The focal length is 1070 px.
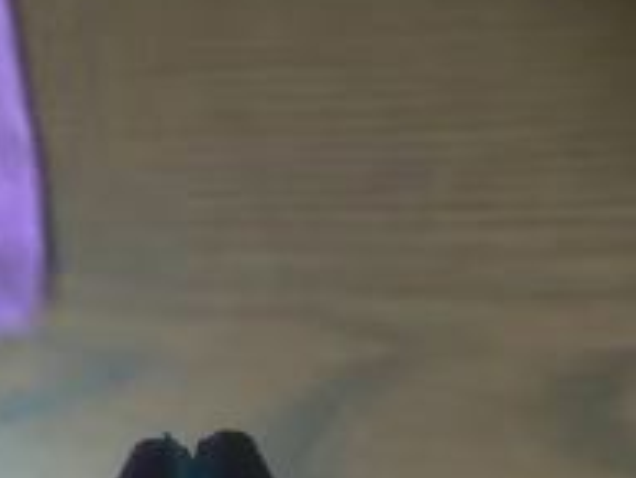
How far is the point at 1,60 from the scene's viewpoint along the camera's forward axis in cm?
33.6

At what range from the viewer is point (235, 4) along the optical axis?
1.139 ft

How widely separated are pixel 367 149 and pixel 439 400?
0.268 feet

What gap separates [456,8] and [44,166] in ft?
0.47

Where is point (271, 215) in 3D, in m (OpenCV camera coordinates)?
(-0.016, -0.008, 0.346)

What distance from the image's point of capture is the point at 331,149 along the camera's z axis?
1.144ft

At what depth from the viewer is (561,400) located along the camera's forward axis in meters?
0.35

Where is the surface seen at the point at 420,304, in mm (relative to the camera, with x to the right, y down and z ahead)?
(31, 20, 350)

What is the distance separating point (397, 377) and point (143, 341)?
0.08m

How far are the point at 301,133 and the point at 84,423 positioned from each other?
115mm

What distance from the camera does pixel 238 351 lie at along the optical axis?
343 millimetres

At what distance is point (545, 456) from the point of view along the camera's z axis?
352 millimetres

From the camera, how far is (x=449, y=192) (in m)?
0.35

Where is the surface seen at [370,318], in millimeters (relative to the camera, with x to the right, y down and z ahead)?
(15, 24, 348)

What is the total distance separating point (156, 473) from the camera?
0.09 metres

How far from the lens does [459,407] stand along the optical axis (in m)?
0.35

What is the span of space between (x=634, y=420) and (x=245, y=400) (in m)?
0.12

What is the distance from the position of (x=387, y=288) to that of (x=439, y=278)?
0.056 ft
